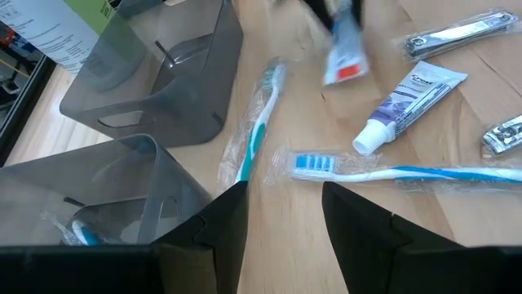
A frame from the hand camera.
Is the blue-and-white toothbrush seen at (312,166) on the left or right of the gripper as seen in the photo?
Right.
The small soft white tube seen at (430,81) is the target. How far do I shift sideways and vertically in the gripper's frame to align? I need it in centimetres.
11.9cm right, then 3.6cm up.
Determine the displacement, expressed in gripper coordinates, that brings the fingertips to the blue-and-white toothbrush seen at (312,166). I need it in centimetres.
2.6cm right, then 2.3cm down, then 8.4cm forward.
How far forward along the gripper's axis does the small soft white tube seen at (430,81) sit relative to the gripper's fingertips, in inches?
Approx. 4.4in.
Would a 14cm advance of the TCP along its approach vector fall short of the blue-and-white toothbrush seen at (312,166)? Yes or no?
No.
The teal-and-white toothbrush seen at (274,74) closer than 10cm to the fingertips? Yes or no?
No.
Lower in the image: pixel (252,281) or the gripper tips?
Pixel (252,281).
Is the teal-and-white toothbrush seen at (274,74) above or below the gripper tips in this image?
Above.
